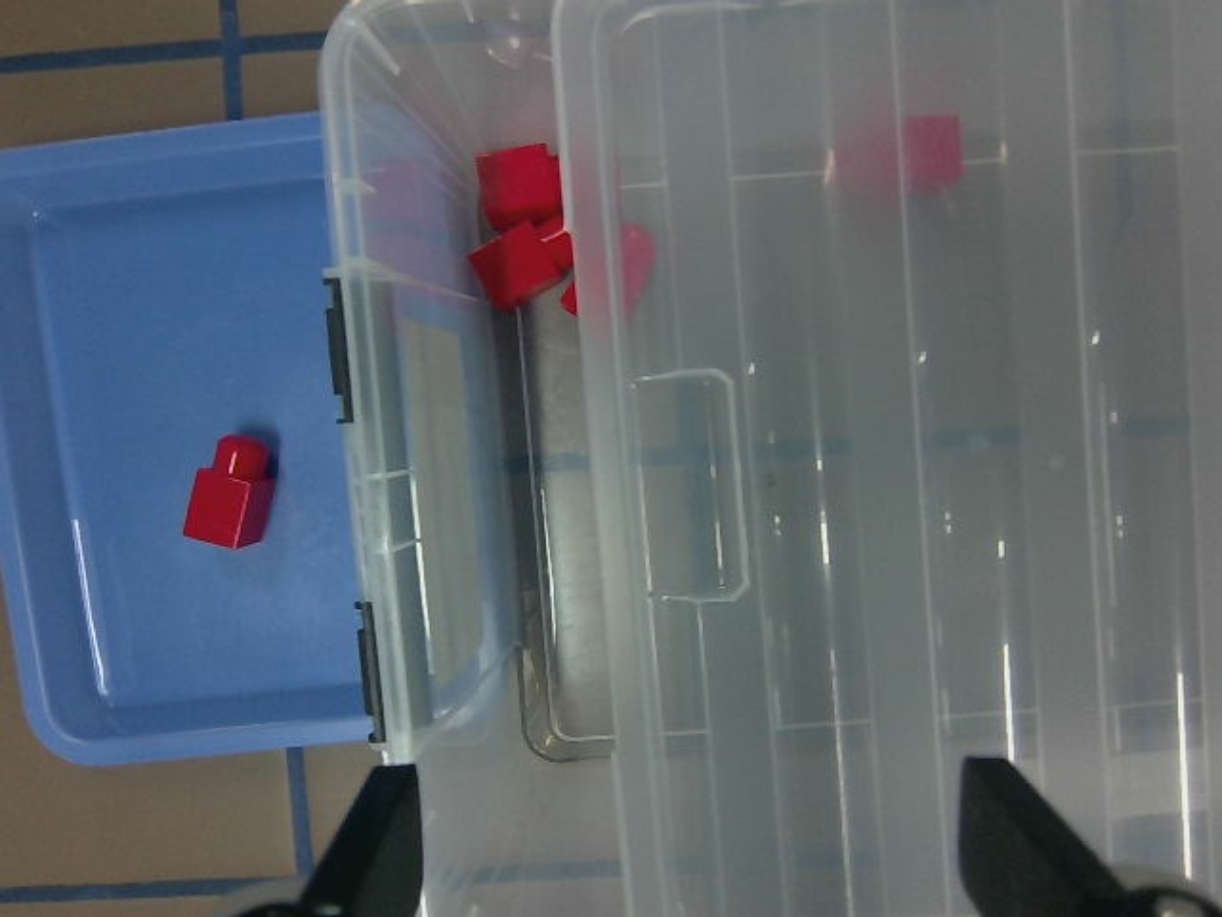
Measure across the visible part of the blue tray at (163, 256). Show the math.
Physical span ≈ 33.5 cm
Edges: (142, 136), (193, 755)
Apparent span = √((193 - 142)² + (755 - 136)²) = 621 px
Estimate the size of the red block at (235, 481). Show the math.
Physical span ≈ 5.9 cm
Edges: (219, 546), (246, 438)
Apparent span = √((246 - 219)² + (546 - 438)²) = 111 px
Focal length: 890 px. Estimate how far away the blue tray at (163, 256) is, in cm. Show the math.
Depth = focal length · physical span / apparent span = 890 · 33.5 / 621 = 48.0 cm
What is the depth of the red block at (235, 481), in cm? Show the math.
Depth = focal length · physical span / apparent span = 890 · 5.9 / 111 = 47.3 cm
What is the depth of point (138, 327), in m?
0.492
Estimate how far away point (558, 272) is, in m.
0.453
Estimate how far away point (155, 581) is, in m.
0.501
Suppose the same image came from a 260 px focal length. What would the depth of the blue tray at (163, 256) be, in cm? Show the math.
Depth = focal length · physical span / apparent span = 260 · 33.5 / 621 = 14.0 cm
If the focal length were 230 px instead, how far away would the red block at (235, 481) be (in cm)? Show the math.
Depth = focal length · physical span / apparent span = 230 · 5.9 / 111 = 12.2 cm
